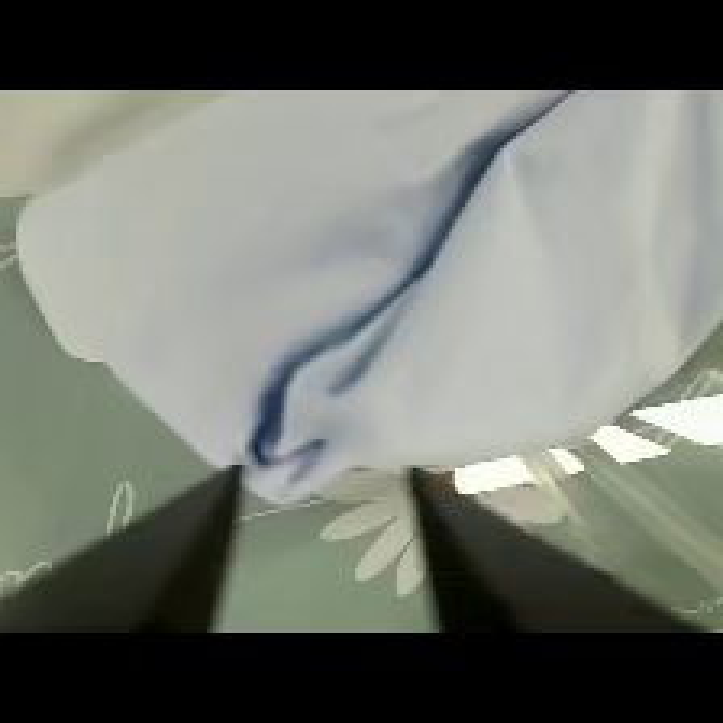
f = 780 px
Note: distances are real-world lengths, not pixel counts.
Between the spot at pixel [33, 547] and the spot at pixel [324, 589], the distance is 11.7 cm.
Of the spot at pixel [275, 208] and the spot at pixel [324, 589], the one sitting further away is the spot at pixel [324, 589].
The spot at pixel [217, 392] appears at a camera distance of 27.8 cm.
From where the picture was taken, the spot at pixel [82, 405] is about 26.6 cm away.
